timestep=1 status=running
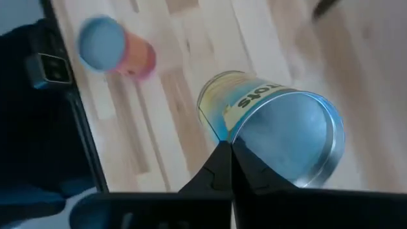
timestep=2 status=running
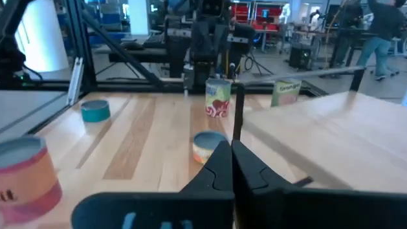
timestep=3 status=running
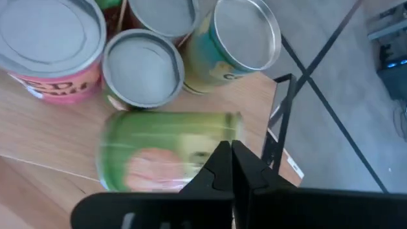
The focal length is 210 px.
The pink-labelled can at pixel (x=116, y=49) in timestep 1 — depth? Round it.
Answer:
25 centimetres
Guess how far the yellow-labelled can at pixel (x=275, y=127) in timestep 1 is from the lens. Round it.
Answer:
13 centimetres
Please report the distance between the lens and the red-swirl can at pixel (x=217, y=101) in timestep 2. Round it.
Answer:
52 centimetres
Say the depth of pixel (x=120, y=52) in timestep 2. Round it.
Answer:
64 centimetres
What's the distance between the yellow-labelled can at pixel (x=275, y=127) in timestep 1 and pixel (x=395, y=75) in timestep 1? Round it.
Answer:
24 centimetres
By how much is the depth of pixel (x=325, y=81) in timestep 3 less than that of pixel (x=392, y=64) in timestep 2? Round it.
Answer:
216 centimetres
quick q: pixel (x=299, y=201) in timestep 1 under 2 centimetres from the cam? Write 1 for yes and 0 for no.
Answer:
0
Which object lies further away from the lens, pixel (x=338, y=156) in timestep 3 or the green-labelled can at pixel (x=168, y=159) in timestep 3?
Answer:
Pixel (x=338, y=156) in timestep 3
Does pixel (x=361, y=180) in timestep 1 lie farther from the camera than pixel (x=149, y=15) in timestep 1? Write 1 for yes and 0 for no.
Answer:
0
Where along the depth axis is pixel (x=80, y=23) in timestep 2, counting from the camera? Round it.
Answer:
60 centimetres
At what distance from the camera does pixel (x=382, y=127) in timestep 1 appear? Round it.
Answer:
26 centimetres
